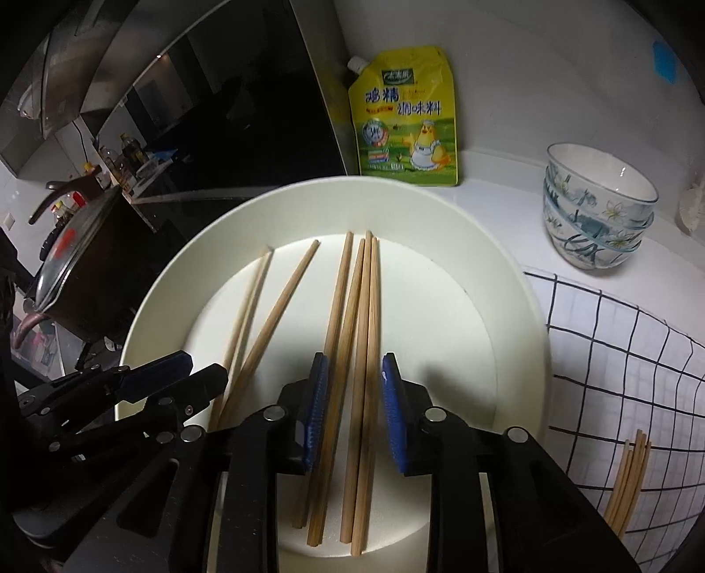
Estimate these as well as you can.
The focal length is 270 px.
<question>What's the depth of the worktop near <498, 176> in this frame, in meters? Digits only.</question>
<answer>0.278</answer>
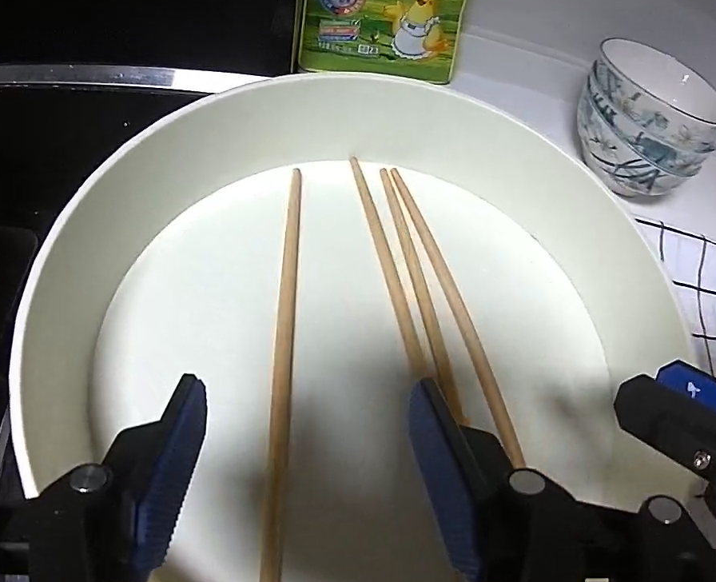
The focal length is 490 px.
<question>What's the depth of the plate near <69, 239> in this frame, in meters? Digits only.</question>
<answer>0.173</answer>
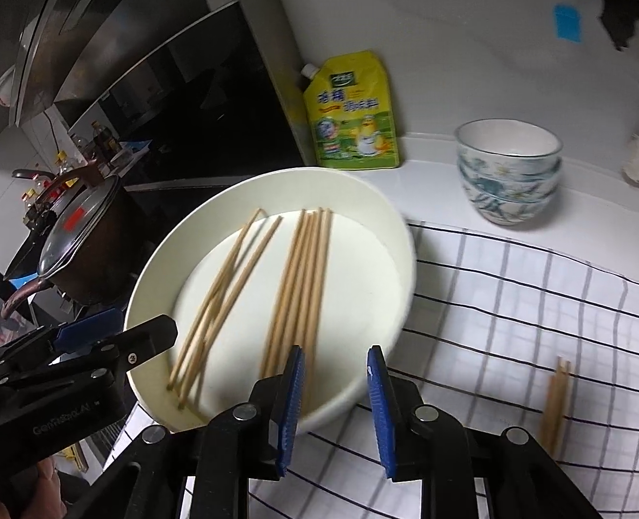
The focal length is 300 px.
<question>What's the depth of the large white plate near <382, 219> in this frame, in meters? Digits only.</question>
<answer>0.275</answer>
